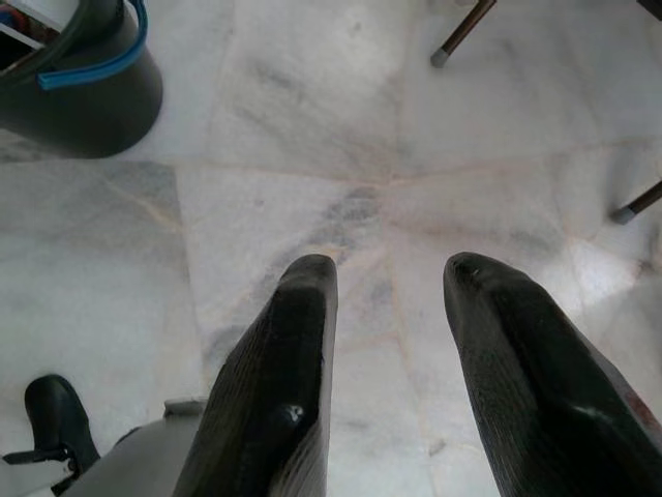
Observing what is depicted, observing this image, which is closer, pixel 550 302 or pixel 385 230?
pixel 550 302

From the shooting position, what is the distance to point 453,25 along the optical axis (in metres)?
0.78

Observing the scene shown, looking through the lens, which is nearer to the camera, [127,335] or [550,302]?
[550,302]

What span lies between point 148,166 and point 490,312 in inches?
28.28

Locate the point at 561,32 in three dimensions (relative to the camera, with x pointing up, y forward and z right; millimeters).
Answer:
(429, 846, 464)

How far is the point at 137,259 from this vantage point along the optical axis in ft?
2.20

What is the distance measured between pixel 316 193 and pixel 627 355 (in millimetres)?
608

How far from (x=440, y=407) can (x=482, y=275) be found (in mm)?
655

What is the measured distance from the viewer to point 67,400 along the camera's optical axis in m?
0.62

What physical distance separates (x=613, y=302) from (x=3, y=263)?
1025 mm

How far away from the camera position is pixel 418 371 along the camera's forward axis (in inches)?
26.47

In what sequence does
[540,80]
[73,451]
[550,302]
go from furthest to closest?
[540,80]
[73,451]
[550,302]

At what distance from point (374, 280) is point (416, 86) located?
0.35 meters

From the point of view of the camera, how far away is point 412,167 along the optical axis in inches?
28.27

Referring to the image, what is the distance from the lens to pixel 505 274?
7.8cm

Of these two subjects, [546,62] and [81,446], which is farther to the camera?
[546,62]

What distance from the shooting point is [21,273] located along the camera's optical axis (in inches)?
26.27

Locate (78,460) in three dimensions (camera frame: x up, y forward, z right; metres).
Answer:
(-0.303, 0.590, -0.357)

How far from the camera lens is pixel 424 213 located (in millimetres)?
710

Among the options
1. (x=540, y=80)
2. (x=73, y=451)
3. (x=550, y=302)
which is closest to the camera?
(x=550, y=302)

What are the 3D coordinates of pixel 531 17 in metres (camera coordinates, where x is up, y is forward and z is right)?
(0.456, 0.837, 0.399)

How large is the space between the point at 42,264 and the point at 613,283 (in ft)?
3.16

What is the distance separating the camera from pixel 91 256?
0.67 meters
